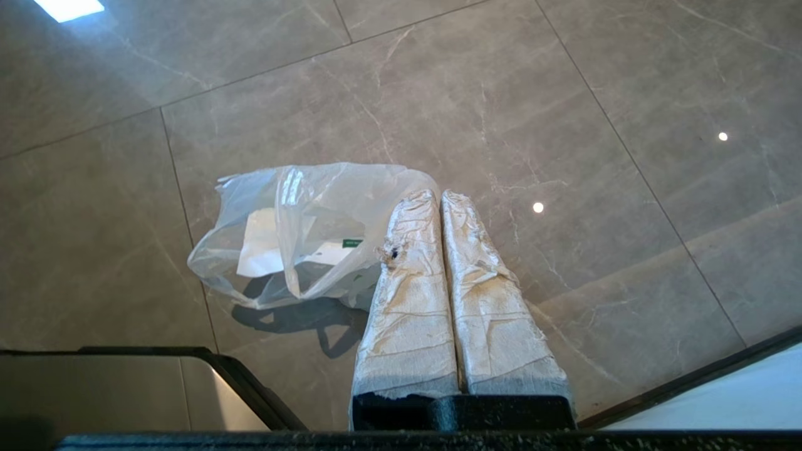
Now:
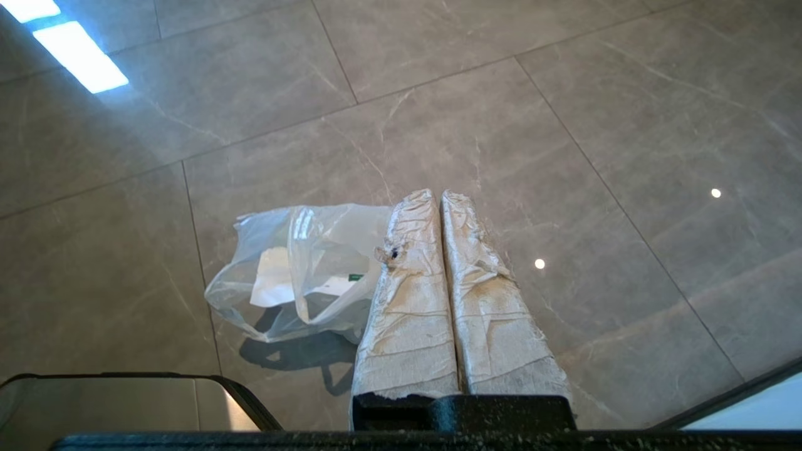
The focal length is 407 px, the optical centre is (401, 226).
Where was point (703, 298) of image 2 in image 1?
[713, 262]
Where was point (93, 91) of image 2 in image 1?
[53, 24]
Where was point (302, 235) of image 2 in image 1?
[290, 200]
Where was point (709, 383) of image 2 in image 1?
[710, 348]
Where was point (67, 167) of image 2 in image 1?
[33, 113]
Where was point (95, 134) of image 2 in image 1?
[61, 75]
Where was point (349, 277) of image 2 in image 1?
[344, 242]
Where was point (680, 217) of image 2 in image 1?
[697, 175]
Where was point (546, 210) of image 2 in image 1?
[555, 166]
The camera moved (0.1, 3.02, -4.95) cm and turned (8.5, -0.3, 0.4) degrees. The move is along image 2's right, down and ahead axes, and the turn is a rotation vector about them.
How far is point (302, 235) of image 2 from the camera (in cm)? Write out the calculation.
In image 1: (290, 200)
Lens distortion: small
With the camera's turn undone = (290, 200) rotated by (-8.5, 0.3, -0.4) degrees = (292, 261)
Parallax in y = 261 - 235 = 26 px
Pixels from centre = 261 - 226 = 35 px
Depth = (focal length * move down - pixels from centre * move ahead) / parallax = (407 * 3.02 - 35 * (-4.95)) / 26 = (1229.14 - (-173.25)) / 26 = 1402.39 / 26 = 53.9 cm
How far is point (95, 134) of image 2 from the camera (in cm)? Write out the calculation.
In image 1: (61, 75)
Lens distortion: small
With the camera's turn undone = (61, 75) rotated by (-8.5, 0.3, -0.4) degrees = (78, 143)
Parallax in x = 78 - 95 = -17 px
Pixels from centre = 78 - 401 = -323 px
Depth = (focal length * move right - pixels from centre * move ahead) / parallax = (407 * 0.1 - (-323) * (-4.95)) / (-17) = (40.7 - 1598.85) / (-17) = -1558.15 / (-17) = 91.7 cm
